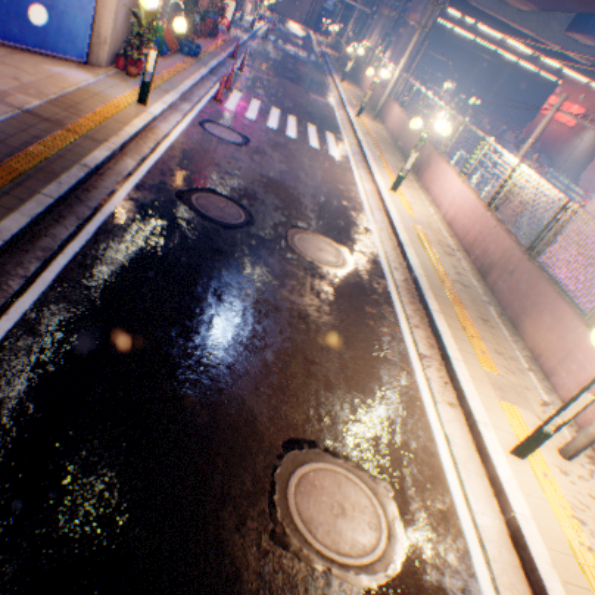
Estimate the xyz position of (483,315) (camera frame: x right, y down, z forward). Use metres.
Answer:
(3.56, 0.41, 9.65)

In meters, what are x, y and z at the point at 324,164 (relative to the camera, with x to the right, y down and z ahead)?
(0.74, -3.96, 14.91)

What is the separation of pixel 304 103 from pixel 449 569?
20915 millimetres

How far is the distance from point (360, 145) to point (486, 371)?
13138mm

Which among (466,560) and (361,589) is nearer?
(361,589)

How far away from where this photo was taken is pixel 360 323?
7.65 m

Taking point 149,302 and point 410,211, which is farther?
point 410,211

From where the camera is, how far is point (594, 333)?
5.18 m

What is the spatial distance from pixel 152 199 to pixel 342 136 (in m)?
13.3

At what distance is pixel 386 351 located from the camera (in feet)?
23.9

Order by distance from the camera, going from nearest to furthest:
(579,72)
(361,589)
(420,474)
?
1. (361,589)
2. (420,474)
3. (579,72)

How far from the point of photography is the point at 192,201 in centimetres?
864

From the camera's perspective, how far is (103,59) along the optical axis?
39.8 ft

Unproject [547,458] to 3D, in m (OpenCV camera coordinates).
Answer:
(3.22, 2.14, 6.41)

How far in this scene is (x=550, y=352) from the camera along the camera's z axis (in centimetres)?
853

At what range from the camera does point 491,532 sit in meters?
5.09

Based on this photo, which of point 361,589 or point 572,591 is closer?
point 361,589

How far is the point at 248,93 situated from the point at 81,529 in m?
18.2

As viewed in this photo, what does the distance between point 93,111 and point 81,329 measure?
6.56 m

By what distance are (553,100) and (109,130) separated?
49154mm

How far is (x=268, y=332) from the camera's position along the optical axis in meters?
6.31

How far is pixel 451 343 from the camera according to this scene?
26.2 feet

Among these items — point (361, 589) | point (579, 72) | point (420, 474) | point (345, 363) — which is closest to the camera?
point (361, 589)
